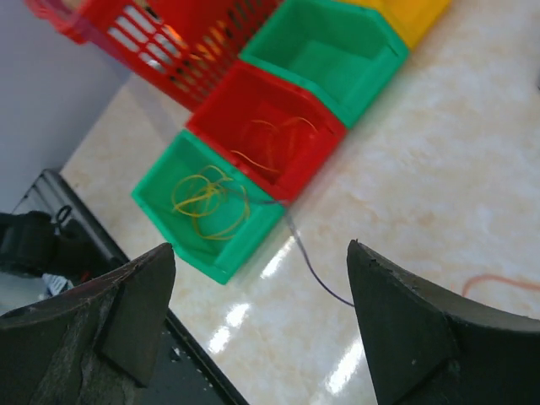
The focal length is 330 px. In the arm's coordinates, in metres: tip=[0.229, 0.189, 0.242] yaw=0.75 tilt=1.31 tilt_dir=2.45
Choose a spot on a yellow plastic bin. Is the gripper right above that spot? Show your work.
Yellow plastic bin: pixel (411, 17)
Going straight down, the gripper lands at: (362, 306)
Error right in the image ≈ 0.102 m
Error up in the image ≈ 0.319 m
Image right, in the arm's axes = (cos(yaw), sin(yaw)) = (cos(0.75), sin(0.75)) = (0.732, 0.682)
Image up, in the arm's axes = (-sin(yaw), cos(yaw)) = (-0.682, 0.732)
Move = error right · image right + error up · image up = 0.102 · (0.732, 0.682) + 0.319 · (-0.682, 0.732) = (-0.143, 0.303) m
Goal = tip + move = (0.229, 0.189) + (-0.143, 0.303) = (0.086, 0.492) m
Length of the move = √((-0.143)² + 0.303²) = 0.335 m
Lined up (within 0.02 m)? 0.335 ≥ 0.02, so no
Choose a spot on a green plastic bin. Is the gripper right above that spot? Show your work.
Green plastic bin: pixel (150, 191)
Going straight down, the gripper lands at: (362, 306)
Error right in the image ≈ -0.262 m
Error up in the image ≈ 0.158 m
Image right, in the arm's axes = (cos(yaw), sin(yaw)) = (cos(0.75), sin(0.75)) = (0.732, 0.682)
Image up, in the arm's axes = (-sin(yaw), cos(yaw)) = (-0.682, 0.732)
Move = error right · image right + error up · image up = -0.262 · (0.732, 0.682) + 0.158 · (-0.682, 0.732) = (-0.300, -0.063) m
Goal = tip + move = (0.229, 0.189) + (-0.300, -0.063) = (-0.071, 0.126) m
Length of the move = √((-0.300)² + (-0.063)²) = 0.307 m
Lined up (within 0.02 m)? 0.307 ≥ 0.02, so no
